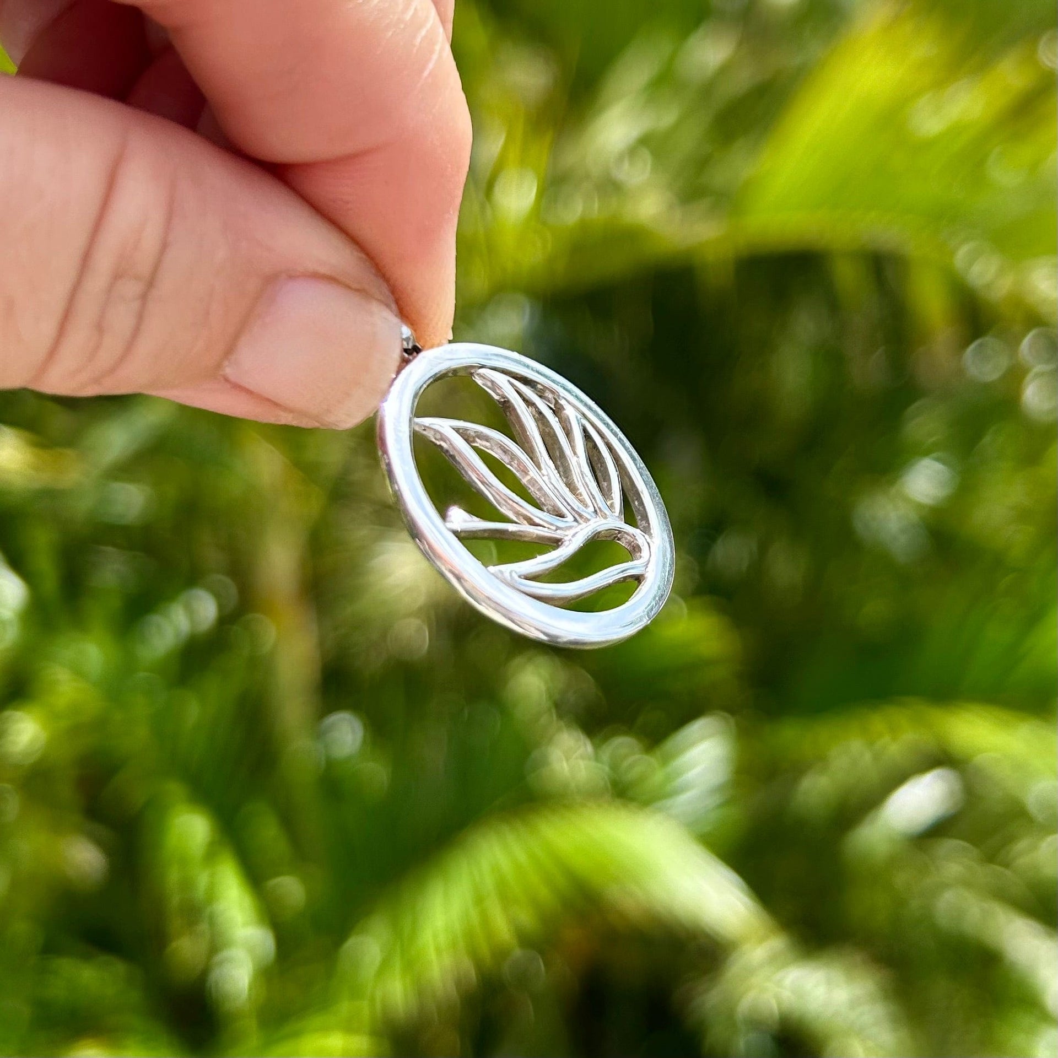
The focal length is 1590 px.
(1) What's the z-distance of the metal jewelry at (555, 487) from the camera?
Solution: roughly 117 mm
(2) What distance separates the oval pendant frame at (460, 555) from the camera?
Solution: roughly 106 mm
(3) If I drew a straight line from the oval pendant frame at (460, 555) to the metal jewelry at (555, 487), how long would it be?
Solution: roughly 14 mm
(4) distance camera pixel (417, 279)
Solution: roughly 121 mm
(5) What depth does the camera see pixel (161, 280) at?
Solution: roughly 107 mm
(6) Pixel (86, 173) from pixel (161, 280), distance?
Solution: roughly 9 mm
